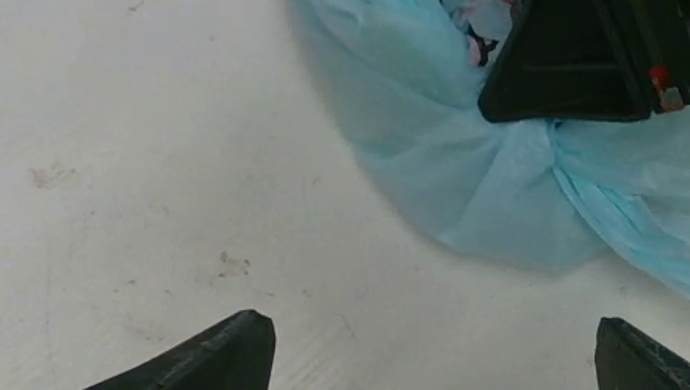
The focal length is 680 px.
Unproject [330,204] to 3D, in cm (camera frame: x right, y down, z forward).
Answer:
(-0.6, 0.5, 35.4)

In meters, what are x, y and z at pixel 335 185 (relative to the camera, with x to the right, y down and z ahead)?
(-0.003, -0.004, 0.357)

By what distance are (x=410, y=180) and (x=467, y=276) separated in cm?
5.8

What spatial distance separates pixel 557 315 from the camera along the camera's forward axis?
336 millimetres

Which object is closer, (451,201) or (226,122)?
(451,201)

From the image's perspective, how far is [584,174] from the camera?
0.298m

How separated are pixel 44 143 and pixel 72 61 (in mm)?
46

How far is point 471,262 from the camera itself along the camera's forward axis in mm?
345

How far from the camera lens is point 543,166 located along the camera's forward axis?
0.294 m

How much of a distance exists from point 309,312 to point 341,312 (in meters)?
0.016

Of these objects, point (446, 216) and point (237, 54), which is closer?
point (446, 216)

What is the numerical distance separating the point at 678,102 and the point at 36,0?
0.325 metres

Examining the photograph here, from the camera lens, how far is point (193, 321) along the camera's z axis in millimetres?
330

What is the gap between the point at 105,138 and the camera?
0.361 metres

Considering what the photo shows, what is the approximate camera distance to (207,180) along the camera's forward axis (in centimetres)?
35.5

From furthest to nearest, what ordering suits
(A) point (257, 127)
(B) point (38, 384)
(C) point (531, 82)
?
(A) point (257, 127) > (B) point (38, 384) > (C) point (531, 82)

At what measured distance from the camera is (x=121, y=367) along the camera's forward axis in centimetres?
32.2

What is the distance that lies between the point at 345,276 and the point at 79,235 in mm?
127

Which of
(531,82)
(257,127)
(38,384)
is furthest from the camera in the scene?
(257,127)

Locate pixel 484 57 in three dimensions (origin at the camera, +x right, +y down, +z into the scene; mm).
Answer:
(61, -59, 292)

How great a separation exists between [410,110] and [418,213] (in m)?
0.053

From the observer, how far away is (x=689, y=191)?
28.8 centimetres

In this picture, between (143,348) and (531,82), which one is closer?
(531,82)
